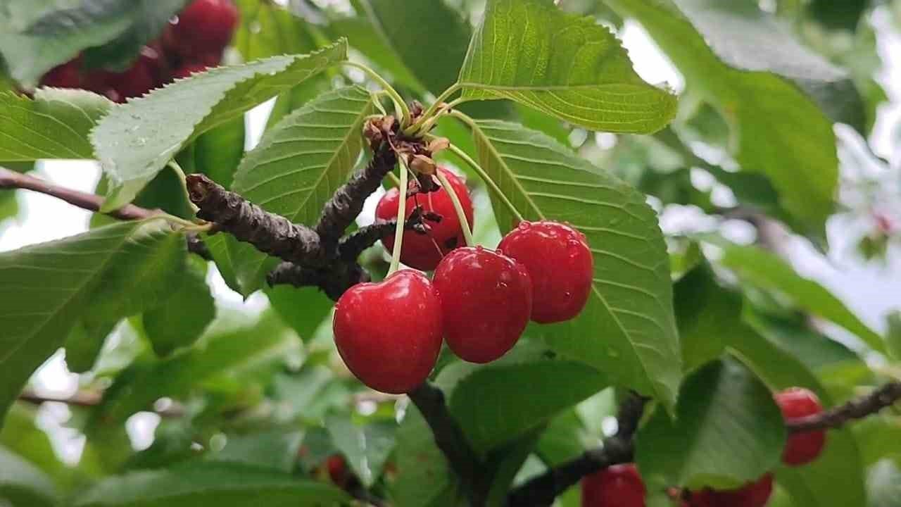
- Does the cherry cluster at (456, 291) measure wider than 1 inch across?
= Yes
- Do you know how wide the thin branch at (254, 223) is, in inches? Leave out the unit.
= 0.3
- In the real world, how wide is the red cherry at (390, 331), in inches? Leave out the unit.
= 0.9
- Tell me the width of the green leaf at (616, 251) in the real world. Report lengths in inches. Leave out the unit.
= 1.5
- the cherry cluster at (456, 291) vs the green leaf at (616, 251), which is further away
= green leaf
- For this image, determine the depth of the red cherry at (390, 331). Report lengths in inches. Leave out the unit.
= 9.6
